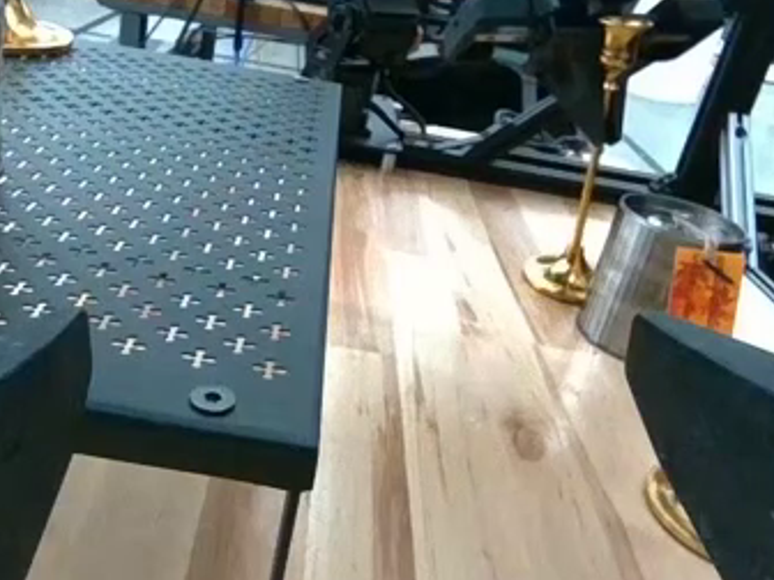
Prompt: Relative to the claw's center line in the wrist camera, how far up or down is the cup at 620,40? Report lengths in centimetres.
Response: up 0.7

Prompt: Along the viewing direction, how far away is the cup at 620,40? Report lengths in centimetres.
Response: 48.5

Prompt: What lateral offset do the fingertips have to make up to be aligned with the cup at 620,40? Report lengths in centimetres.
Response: right 20.0

